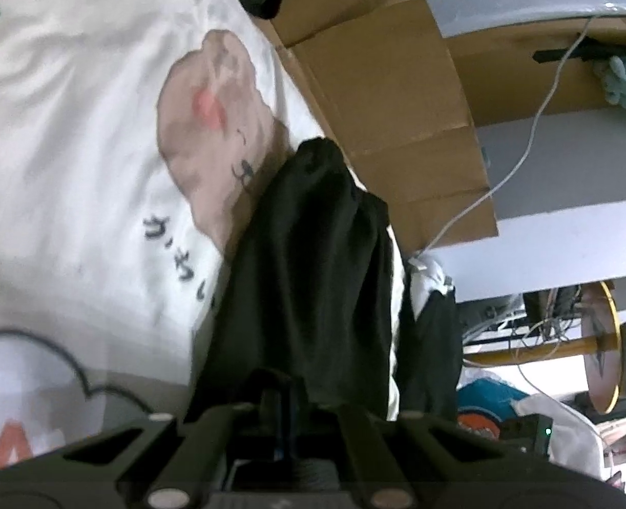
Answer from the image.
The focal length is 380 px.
Input: So how far away from us is the spot at pixel (365, 209) in this picture in cm?
Output: 38.6
Input: What distance separates the spot at pixel (351, 28) from the camera in cm?
Output: 45.3
Input: For the spot at pixel (72, 315) and the spot at pixel (331, 66), which is farther from the camera?
Output: spot at pixel (331, 66)
Input: depth from camera for the spot at pixel (97, 15)
Give it in cm.
Output: 17.4
Input: How far away does the spot at pixel (167, 313) sit from the point where this was shot in cm?
Output: 18.6
Input: What depth does the camera see the spot at pixel (121, 129) at in cm?
Output: 18.6
Input: Give an estimate of the distance between the spot at pixel (97, 15) and the spot at pixel (167, 313). Give it in cm.
Output: 19.4
